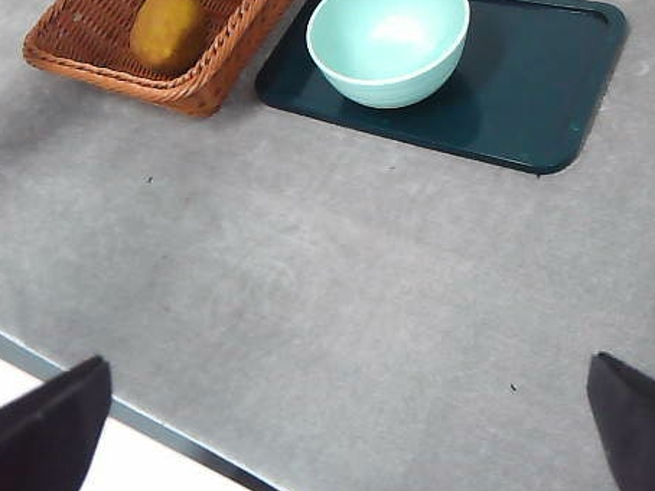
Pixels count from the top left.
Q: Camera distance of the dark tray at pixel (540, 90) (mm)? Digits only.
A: 473
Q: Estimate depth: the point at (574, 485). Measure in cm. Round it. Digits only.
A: 35
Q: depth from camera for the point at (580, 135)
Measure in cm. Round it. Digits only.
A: 44
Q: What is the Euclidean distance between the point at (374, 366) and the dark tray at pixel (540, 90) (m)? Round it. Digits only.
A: 0.24
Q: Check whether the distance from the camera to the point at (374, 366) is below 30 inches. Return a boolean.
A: true
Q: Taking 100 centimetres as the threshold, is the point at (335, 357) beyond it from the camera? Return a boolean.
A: false
